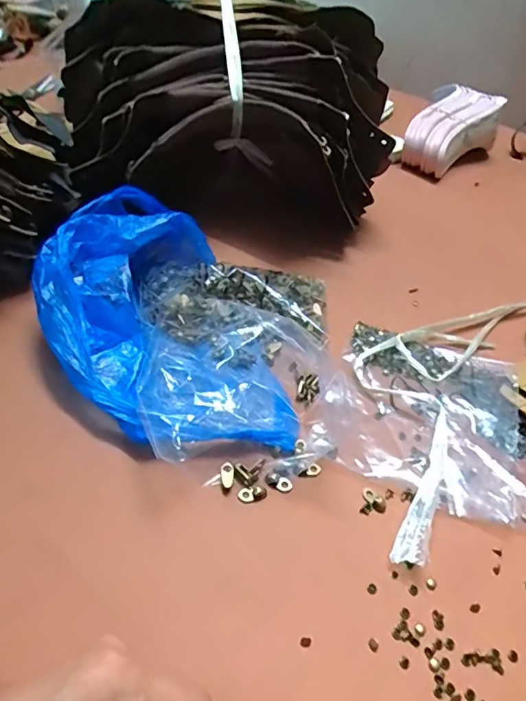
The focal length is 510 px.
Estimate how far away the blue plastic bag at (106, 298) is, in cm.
39.0
